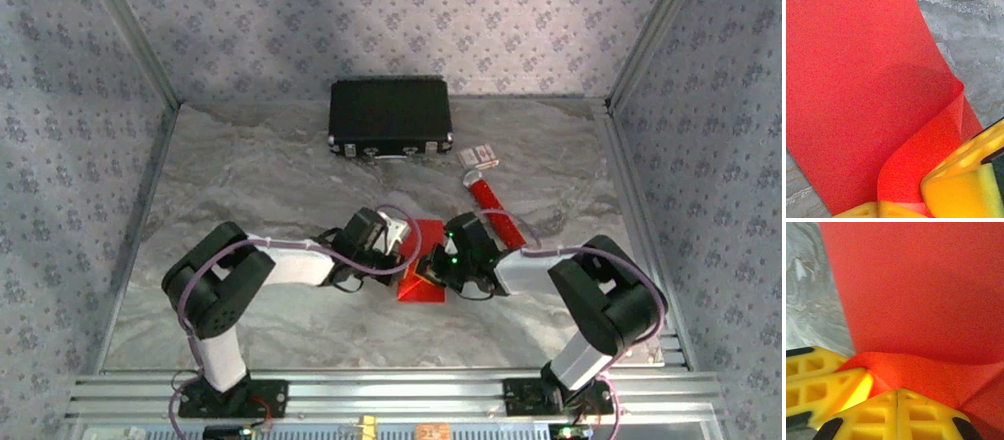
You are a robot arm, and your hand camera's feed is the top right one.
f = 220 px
axial distance tip to the red sheet at (849, 93) (mm) ... 27
planar fingertip move to the red sheet at (849, 93) (mm) ... 13 to the left / 45 up
